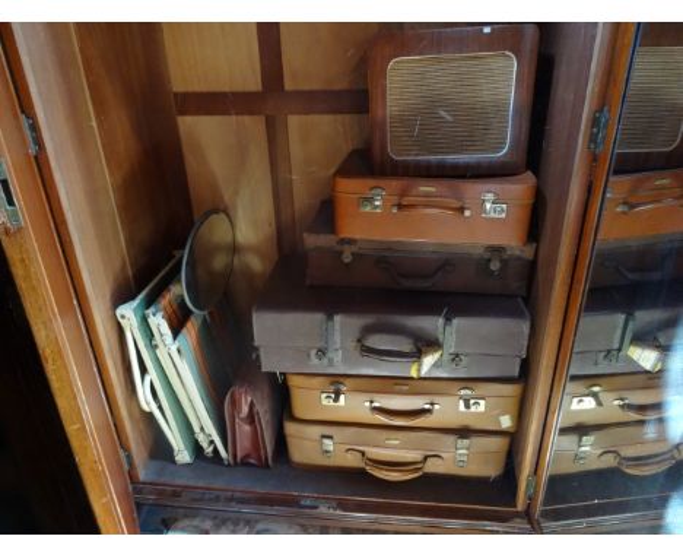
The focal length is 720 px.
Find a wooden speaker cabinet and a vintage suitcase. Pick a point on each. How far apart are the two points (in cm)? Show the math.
Wooden speaker cabinet: pixel (453, 101), depth ≈ 157.5 cm
Vintage suitcase: pixel (387, 330), depth ≈ 167.8 cm
Offset across the image ≈ 52.8 cm
Depth offset = 167.8 − 157.5 = 10.3 cm
Distance = √(offset across the image² + depth offset²) = √(52.8² + 10.3²) = 53.8 cm
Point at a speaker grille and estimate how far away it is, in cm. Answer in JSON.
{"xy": [450, 105], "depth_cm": 157.9}
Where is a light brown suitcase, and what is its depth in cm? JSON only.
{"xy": [406, 400], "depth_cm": 178.0}
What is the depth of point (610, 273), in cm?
152.4
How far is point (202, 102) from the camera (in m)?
1.956
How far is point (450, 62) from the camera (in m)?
1.545
